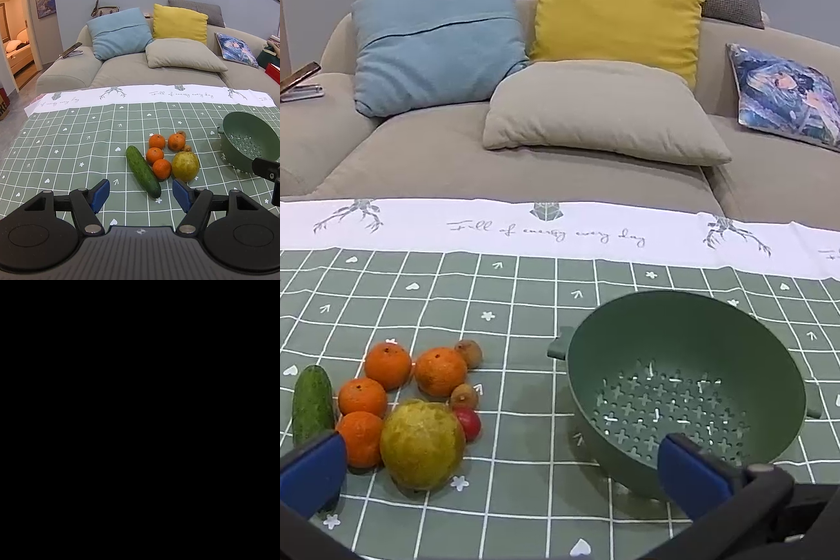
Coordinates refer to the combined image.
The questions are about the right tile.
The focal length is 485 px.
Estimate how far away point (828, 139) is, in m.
0.924
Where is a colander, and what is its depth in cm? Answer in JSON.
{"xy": [686, 397], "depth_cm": 43.4}
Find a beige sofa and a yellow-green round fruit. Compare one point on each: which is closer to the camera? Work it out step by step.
Beige sofa: pixel (447, 145), depth ≈ 88.5 cm
Yellow-green round fruit: pixel (422, 445), depth ≈ 33.3 cm
Compare the depths: 33.3 < 88.5
Answer: yellow-green round fruit
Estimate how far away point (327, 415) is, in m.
0.387
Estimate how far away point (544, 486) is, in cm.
36.7
